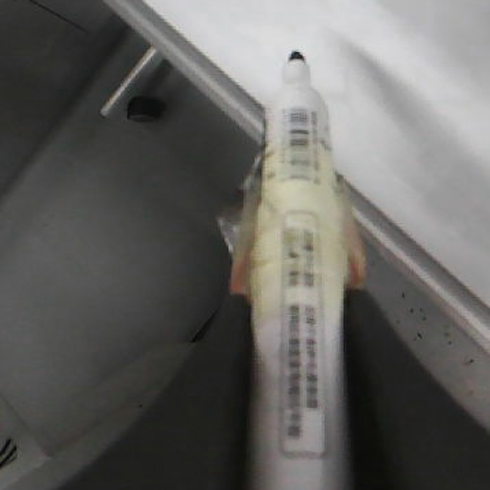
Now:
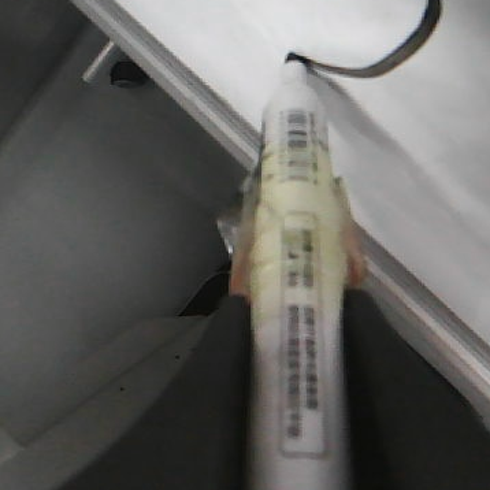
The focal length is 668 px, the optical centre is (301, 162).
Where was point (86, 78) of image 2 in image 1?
[105, 112]
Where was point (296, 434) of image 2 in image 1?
moved
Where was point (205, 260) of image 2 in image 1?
[215, 291]
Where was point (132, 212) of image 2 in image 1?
[145, 242]
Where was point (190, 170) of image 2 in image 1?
[203, 201]
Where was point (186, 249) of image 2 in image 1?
[198, 278]
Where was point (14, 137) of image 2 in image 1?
[32, 170]
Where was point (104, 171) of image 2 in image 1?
[119, 202]
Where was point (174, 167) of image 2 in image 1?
[187, 198]
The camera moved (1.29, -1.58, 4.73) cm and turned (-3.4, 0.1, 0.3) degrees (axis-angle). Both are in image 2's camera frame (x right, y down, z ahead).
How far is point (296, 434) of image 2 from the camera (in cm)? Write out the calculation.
Same point in image 1: it moved, so can't triangulate
Estimated depth ≈ 8.7 cm
